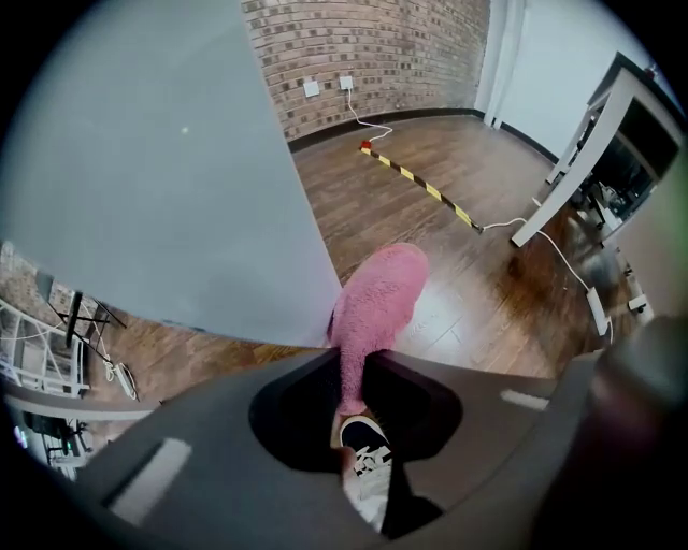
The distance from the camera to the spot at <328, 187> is 730 mm.
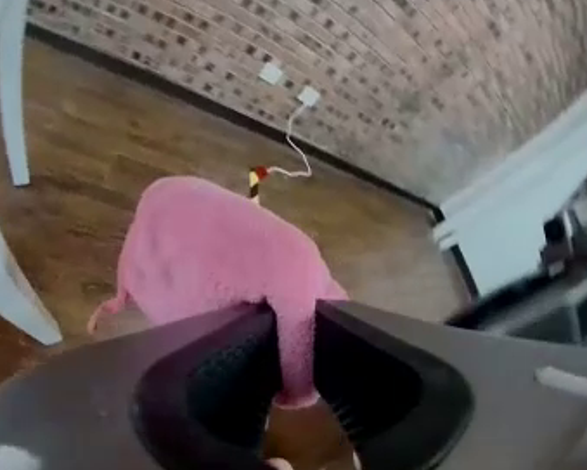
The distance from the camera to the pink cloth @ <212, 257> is 109 mm.
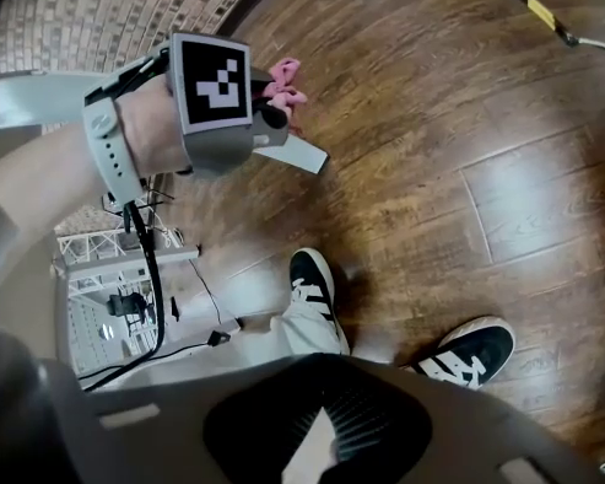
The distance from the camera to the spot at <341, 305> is 413 mm.
